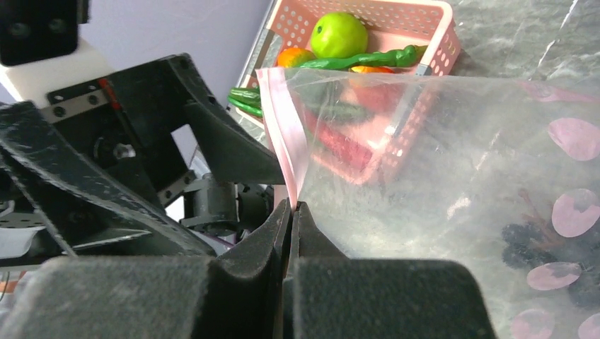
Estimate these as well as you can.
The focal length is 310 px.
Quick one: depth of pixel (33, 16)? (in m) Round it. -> Roughly 0.15 metres.
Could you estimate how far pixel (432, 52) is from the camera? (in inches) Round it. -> Somewhere near 12 inches.
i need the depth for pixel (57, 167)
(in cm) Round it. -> Its depth is about 14 centimetres.
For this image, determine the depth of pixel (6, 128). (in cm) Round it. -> Around 14 centimetres.
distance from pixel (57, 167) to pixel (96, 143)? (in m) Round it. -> roughly 0.05 metres
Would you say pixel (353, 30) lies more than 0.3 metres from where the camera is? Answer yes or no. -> yes
